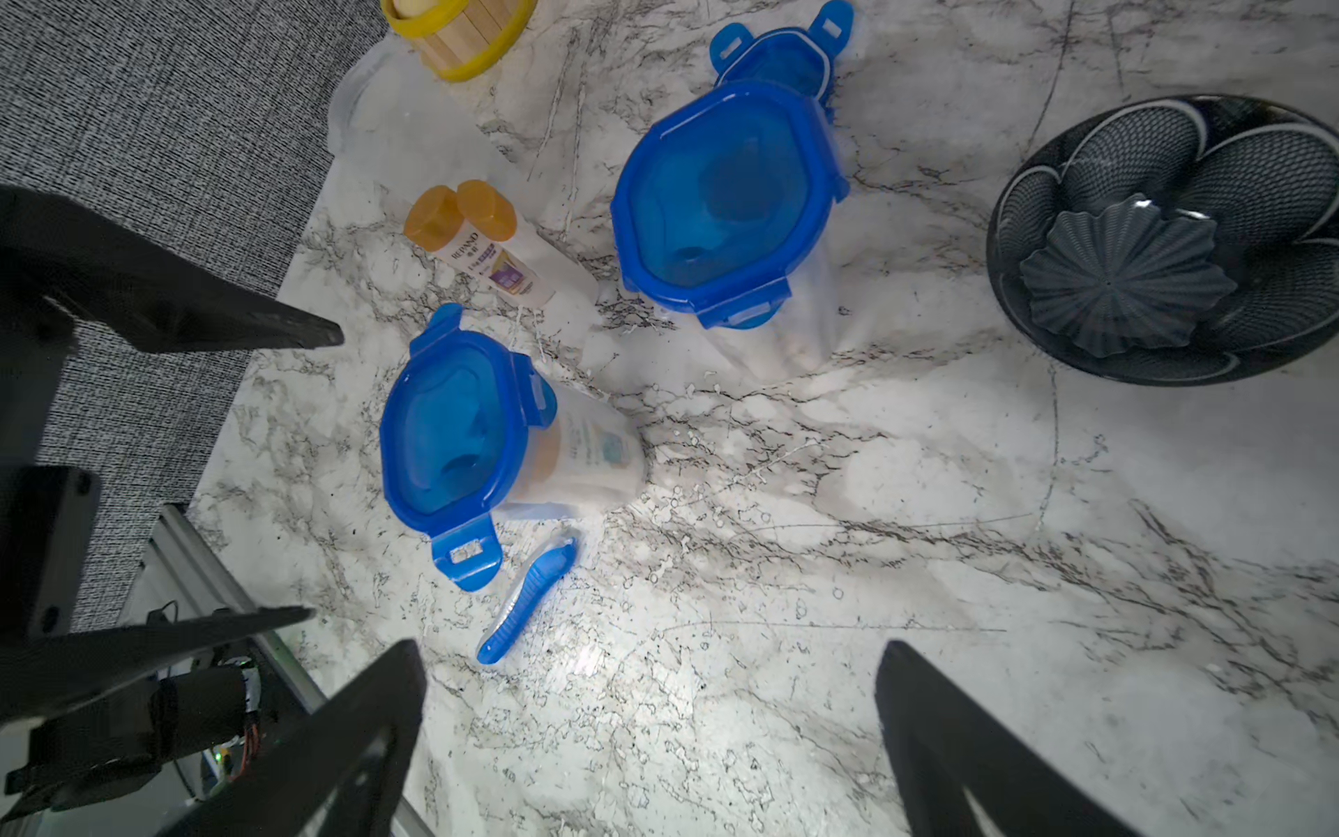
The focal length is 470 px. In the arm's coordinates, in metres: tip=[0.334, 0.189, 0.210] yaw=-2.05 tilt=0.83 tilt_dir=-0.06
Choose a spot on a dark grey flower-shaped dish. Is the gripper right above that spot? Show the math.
Dark grey flower-shaped dish: at (1160, 237)
Spot straight below the gripper: (794, 594)
Gap right in the image ≈ 0.181 m
Gap up in the image ≈ 0.156 m
Image right, in the arm's axes = (cos(yaw), sin(yaw)) = (cos(-2.05), sin(-2.05)) = (-0.461, -0.887)
Image up, in the arm's axes = (-sin(yaw), cos(yaw)) = (0.887, -0.461)
Move = gap right × image right + gap up × image up = 0.181 × (-0.461, -0.887) + 0.156 × (0.887, -0.461) = (0.055, -0.232) m
Target = tip + move = (0.334, 0.189) + (0.055, -0.232) = (0.389, -0.043) m
Distance to move = √(0.055² + (-0.232)²) = 0.238 m
Lined up (within 0.02 m)? 0.238 ≥ 0.02, so no
